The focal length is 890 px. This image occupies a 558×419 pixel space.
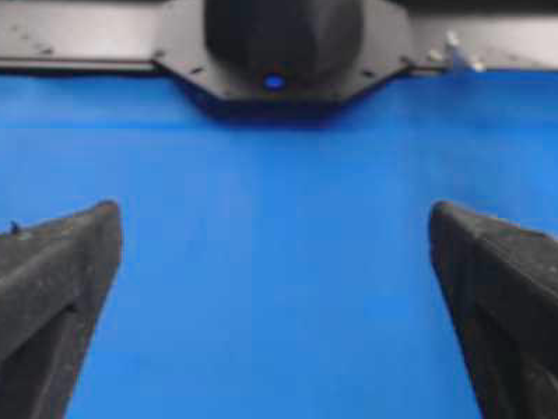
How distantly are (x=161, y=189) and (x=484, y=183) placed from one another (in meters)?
0.209

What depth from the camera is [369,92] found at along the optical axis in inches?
24.98

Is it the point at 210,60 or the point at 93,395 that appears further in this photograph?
the point at 210,60

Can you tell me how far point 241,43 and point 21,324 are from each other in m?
0.527

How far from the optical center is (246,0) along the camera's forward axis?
1.995ft

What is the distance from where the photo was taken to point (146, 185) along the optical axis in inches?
22.42

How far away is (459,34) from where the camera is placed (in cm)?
73.6

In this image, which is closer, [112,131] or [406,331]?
[406,331]

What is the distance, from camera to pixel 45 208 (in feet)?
1.804

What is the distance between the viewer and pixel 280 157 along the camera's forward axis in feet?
1.956

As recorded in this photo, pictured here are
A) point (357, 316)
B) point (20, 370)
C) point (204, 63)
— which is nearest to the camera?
point (20, 370)

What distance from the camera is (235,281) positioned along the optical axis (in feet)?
1.661

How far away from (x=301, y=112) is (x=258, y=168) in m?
0.064

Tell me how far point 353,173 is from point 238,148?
0.080 metres

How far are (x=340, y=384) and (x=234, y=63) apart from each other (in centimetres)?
27.7

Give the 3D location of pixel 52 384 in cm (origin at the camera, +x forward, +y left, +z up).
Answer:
(13.5, 3.4, -2.7)

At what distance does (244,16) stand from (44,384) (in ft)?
1.669

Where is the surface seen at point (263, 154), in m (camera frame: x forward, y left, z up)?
(0.598, 0.010, 0.037)

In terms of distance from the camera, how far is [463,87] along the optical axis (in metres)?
0.641

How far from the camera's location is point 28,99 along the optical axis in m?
0.633

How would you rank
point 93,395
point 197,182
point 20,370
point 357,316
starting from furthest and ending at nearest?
point 197,182
point 357,316
point 93,395
point 20,370

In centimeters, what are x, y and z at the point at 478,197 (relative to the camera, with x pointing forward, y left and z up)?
(57.2, -12.8, 0.8)

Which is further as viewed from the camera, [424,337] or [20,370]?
[424,337]
